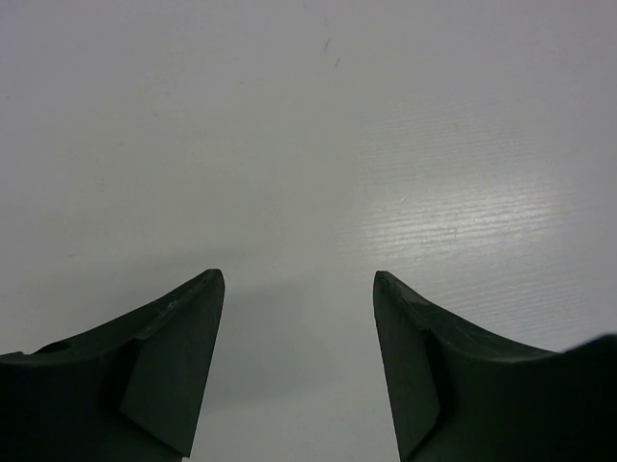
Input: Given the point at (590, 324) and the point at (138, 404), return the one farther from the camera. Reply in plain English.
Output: The point at (590, 324) is the farther one.
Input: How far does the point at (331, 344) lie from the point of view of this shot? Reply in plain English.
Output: The point at (331, 344) sits about 271 millimeters away.
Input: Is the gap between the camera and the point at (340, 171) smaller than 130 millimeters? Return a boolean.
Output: False
